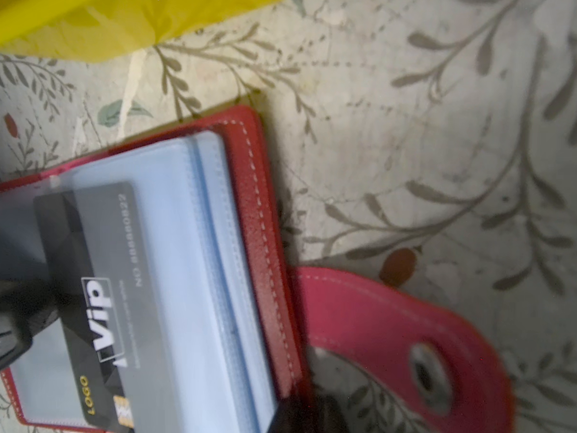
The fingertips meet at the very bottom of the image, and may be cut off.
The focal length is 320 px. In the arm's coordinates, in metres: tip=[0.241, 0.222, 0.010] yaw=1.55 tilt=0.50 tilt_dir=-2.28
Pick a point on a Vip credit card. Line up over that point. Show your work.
Vip credit card: at (114, 298)
Where the gripper would land: (316, 412)
Offset right in the image ≈ -0.061 m
Offset up in the image ≈ 0.030 m
Image right, in the arm's axes = (cos(yaw), sin(yaw)) = (cos(1.55), sin(1.55)) = (0.021, 1.000)
Image up, in the arm's axes = (-sin(yaw), cos(yaw)) = (-1.000, 0.021)
Move = offset right × image right + offset up × image up = -0.061 × (0.021, 1.000) + 0.030 × (-1.000, 0.021) = (-0.031, -0.060) m
Goal = tip + move = (0.241, 0.222) + (-0.031, -0.060) = (0.210, 0.162) m
Length of the move = √((-0.031)² + (-0.060)²) = 0.068 m
Lined up before the move (within 0.02 m)? 0.068 ≥ 0.02, so no
